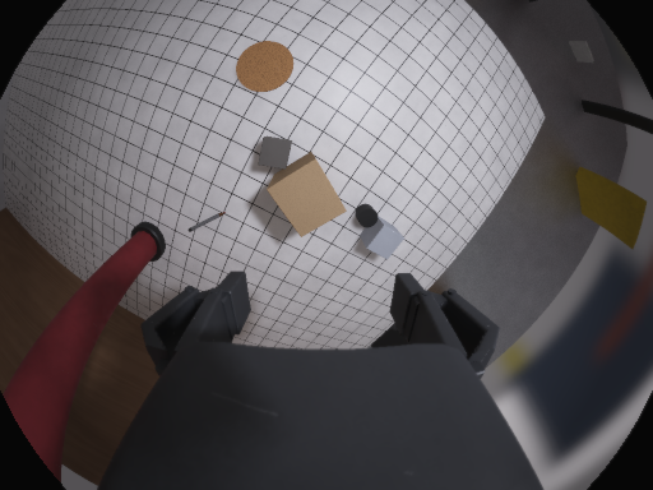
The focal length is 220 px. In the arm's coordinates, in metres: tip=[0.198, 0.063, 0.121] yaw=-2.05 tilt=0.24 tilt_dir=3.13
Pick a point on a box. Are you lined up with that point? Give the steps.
Box: at (305, 194)
Going straight down, the gripper lands at: (306, 194)
Gap right in the image ≈ -0.001 m
Gap up in the image ≈ 0.000 m
Image right, in the arm's axes = (cos(yaw), sin(yaw)) = (cos(-2.05), sin(-2.05)) = (-0.461, -0.887)
Image up, in the arm's axes = (-sin(yaw), cos(yaw)) = (0.887, -0.461)
Move = gap right × image right + gap up × image up = -0.001 × (-0.461, -0.887) + 0.000 × (0.887, -0.461) = (0.000, 0.001) m
Goal = tip + move = (0.198, 0.063) + (0.000, 0.001) = (0.198, 0.064) m
Length of the move = √(0.000² + 0.001²) = 0.001 m
Lined up (within 0.02 m)? 0.001 < 0.02, so yes
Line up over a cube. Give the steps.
Cube: at (274, 152)
Going straight down, the gripper lands at: (306, 194)
Gap right in the image ≈ -0.045 m
Gap up in the image ≈ 0.051 m
Image right, in the arm's axes = (cos(yaw), sin(yaw)) = (cos(-2.05), sin(-2.05)) = (-0.461, -0.887)
Image up, in the arm's axes = (-sin(yaw), cos(yaw)) = (0.887, -0.461)
Move = gap right × image right + gap up × image up = -0.045 × (-0.461, -0.887) + 0.051 × (0.887, -0.461) = (0.066, 0.016) m
Goal = tip + move = (0.198, 0.063) + (0.066, 0.016) = (0.264, 0.079) m
Length of the move = √(0.066² + 0.016²) = 0.068 m
Lined up to begin with (within 0.02 m)? 0.068 ≥ 0.02, so no
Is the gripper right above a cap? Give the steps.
Cap: at (366, 215)
Going straight down, the gripper lands at: (306, 194)
Gap right in the image ≈ 0.109 m
Gap up in the image ≈ -0.060 m
Image right, in the arm's axes = (cos(yaw), sin(yaw)) = (cos(-2.05), sin(-2.05)) = (-0.461, -0.887)
Image up, in the arm's axes = (-sin(yaw), cos(yaw)) = (0.887, -0.461)
Move = gap right × image right + gap up × image up = 0.109 × (-0.461, -0.887) + (-0.060) × (0.887, -0.461) = (-0.103, -0.069) m
Goal = tip + move = (0.198, 0.063) + (-0.103, -0.069) = (0.095, -0.006) m
Length of the move = √((-0.103)² + (-0.069)²) = 0.124 m
Lined up (within 0.02 m)? 0.124 ≥ 0.02, so no
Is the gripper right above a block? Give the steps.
Block: at (381, 237)
Going straight down, the gripper lands at: (306, 194)
Gap right in the image ≈ 0.133 m
Gap up in the image ≈ -0.092 m
Image right, in the arm's axes = (cos(yaw), sin(yaw)) = (cos(-2.05), sin(-2.05)) = (-0.461, -0.887)
Image up, in the arm's axes = (-sin(yaw), cos(yaw)) = (0.887, -0.461)
Move = gap right × image right + gap up × image up = 0.133 × (-0.461, -0.887) + (-0.092) × (0.887, -0.461) = (-0.143, -0.076) m
Goal = tip + move = (0.198, 0.063) + (-0.143, -0.076) = (0.055, -0.013) m
Length of the move = √((-0.143)² + (-0.076)²) = 0.162 m
Lined up (within 0.02 m)? 0.162 ≥ 0.02, so no
